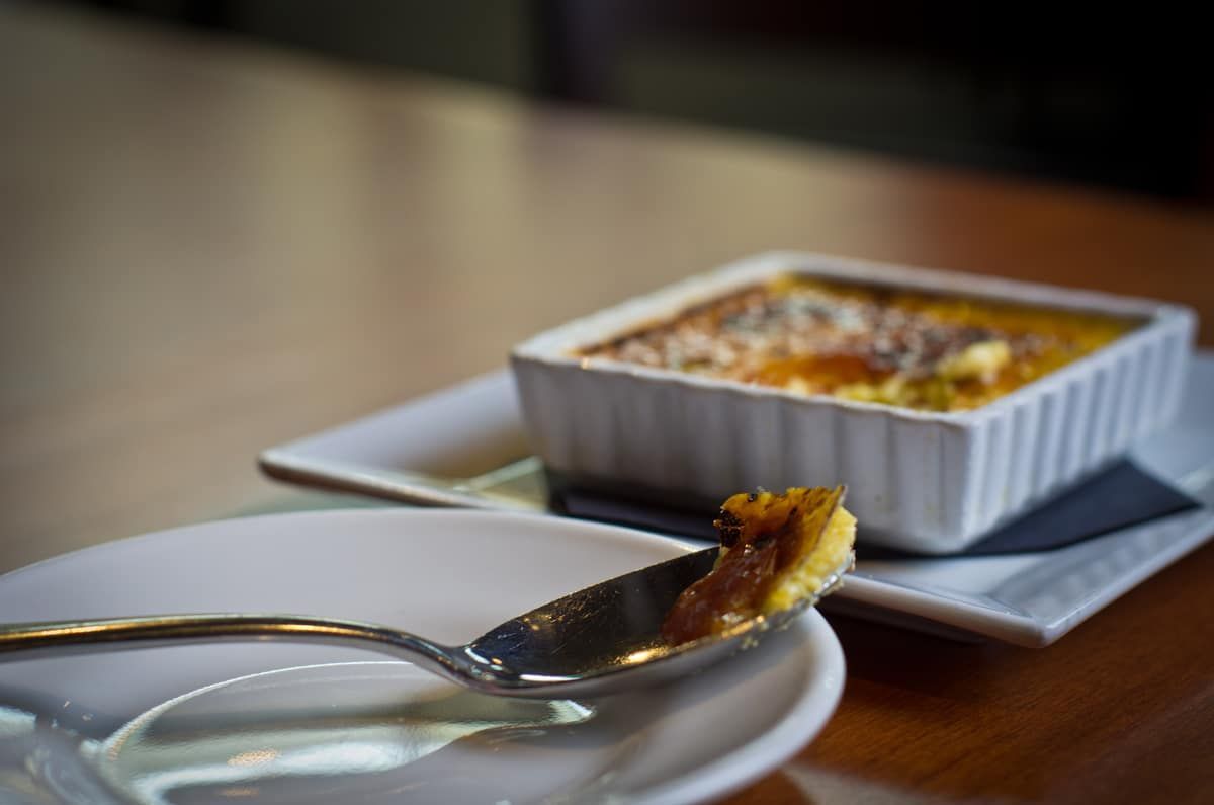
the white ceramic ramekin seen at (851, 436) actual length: 13.7 cm
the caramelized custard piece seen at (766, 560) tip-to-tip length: 3.9 cm
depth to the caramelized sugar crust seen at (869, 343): 54.1 cm
